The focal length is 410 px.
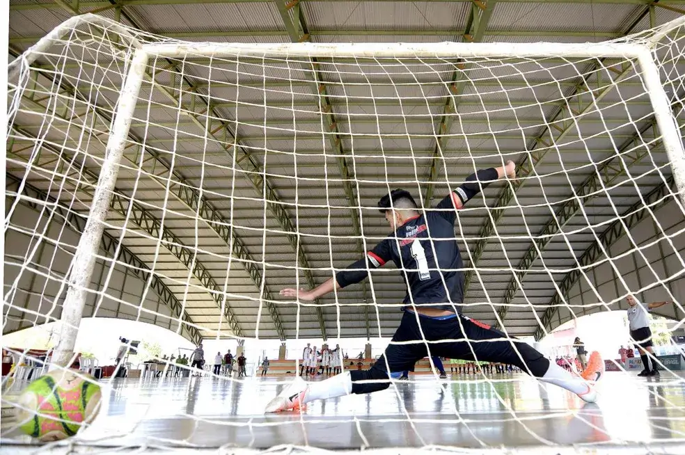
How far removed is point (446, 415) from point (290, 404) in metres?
1.08

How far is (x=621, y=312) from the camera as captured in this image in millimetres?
23812

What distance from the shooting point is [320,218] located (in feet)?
61.6

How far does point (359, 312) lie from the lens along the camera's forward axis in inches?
989

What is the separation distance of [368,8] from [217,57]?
6438mm

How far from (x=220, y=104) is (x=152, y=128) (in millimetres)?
2795

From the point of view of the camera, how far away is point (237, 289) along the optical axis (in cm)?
2398

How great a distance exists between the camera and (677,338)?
12.6m

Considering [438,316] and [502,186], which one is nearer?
[438,316]

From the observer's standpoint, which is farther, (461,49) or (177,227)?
(177,227)

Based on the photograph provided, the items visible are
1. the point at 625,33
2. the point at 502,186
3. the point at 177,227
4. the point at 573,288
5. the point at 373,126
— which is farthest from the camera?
the point at 573,288

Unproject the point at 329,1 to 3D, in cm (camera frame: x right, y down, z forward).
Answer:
(-29, -513, 940)

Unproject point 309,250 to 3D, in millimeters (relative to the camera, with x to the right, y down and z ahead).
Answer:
(-1722, 1178, 21562)

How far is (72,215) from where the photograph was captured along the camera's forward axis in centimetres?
1983

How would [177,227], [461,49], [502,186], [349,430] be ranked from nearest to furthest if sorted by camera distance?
[349,430] → [461,49] → [502,186] → [177,227]

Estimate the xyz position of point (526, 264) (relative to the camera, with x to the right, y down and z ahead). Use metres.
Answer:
(9.74, 1.97, 21.91)

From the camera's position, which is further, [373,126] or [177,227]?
[177,227]

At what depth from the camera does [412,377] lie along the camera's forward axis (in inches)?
503

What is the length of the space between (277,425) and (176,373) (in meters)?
17.2

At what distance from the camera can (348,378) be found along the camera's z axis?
267cm

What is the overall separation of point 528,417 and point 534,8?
9609 mm

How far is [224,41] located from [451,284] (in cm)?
1012

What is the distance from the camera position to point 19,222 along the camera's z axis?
1655 cm
